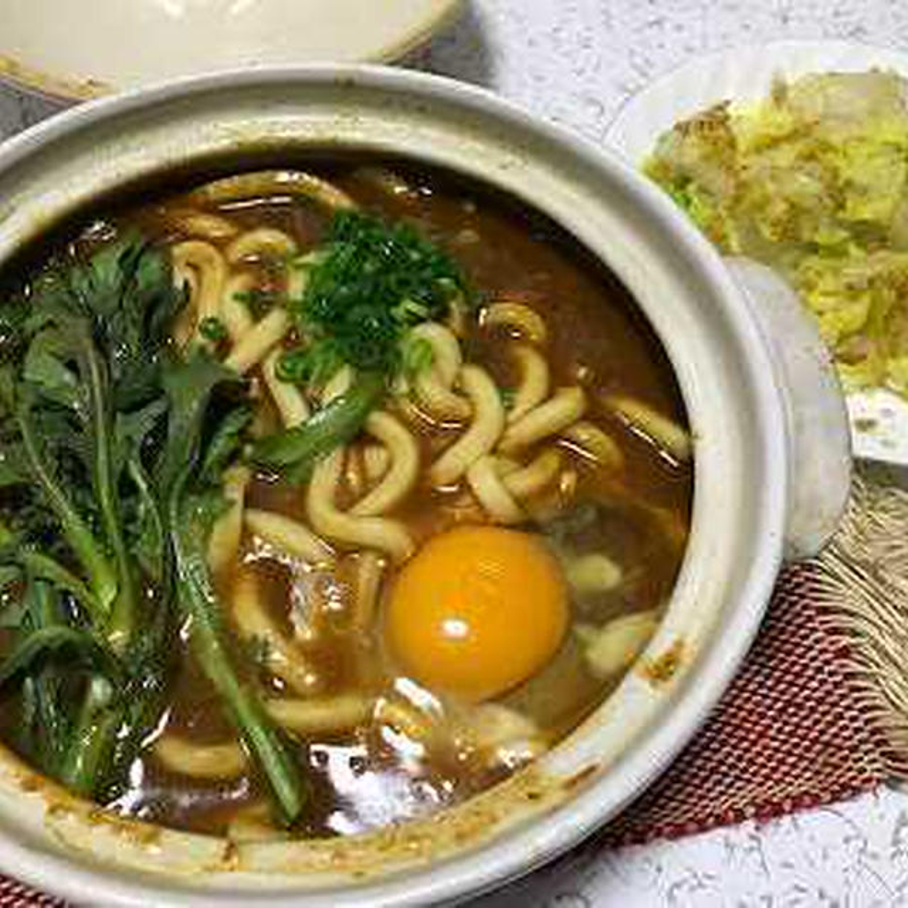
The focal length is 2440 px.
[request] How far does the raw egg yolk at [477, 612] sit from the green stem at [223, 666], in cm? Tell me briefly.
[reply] Roughly 6.0 cm in a straight line.
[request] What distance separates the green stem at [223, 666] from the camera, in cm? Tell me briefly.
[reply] 52.0 cm from the camera.
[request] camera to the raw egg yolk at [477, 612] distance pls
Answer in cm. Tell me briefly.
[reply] Somewhere near 54.4 cm.
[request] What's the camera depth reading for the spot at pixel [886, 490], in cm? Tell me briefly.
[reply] The depth is 64.4 cm.
